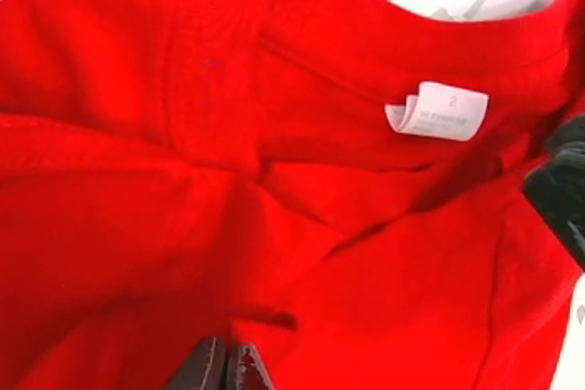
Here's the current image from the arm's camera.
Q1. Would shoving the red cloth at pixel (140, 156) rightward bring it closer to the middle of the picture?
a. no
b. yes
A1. b. yes

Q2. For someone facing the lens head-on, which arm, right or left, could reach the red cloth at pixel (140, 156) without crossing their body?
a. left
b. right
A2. b. right

